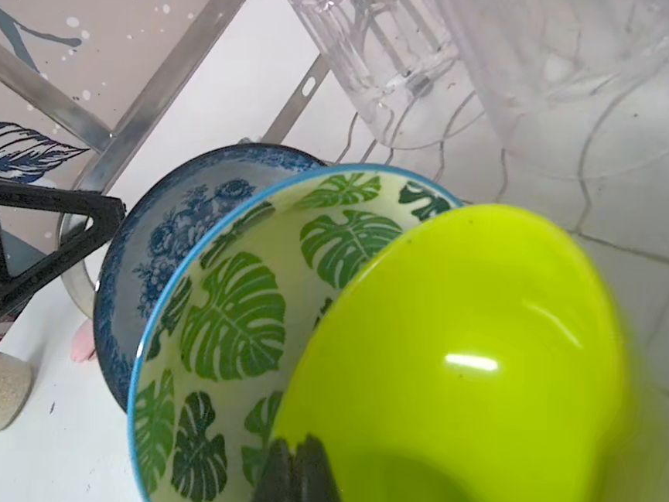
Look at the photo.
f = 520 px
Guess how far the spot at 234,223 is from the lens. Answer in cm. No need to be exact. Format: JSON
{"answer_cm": 16}
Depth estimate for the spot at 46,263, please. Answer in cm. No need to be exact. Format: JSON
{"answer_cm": 23}
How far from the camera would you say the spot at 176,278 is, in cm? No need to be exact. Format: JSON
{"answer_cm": 15}
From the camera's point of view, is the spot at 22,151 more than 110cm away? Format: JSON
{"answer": false}
